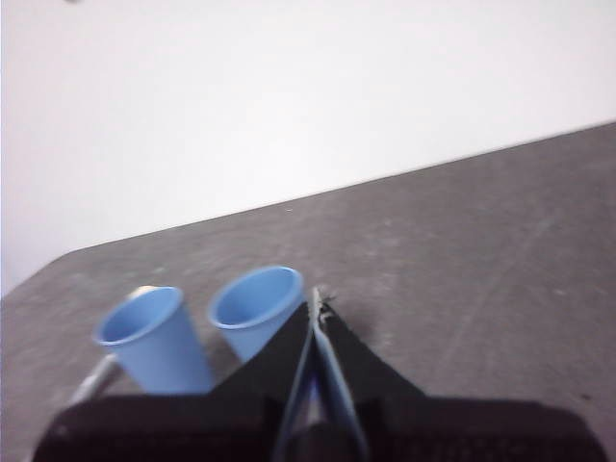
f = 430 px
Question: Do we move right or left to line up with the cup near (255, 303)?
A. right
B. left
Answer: B

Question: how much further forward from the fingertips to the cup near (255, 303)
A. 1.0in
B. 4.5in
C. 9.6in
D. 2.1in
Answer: C

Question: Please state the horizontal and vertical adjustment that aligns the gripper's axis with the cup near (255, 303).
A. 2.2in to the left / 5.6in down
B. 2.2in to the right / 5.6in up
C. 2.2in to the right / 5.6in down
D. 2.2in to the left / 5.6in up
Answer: A

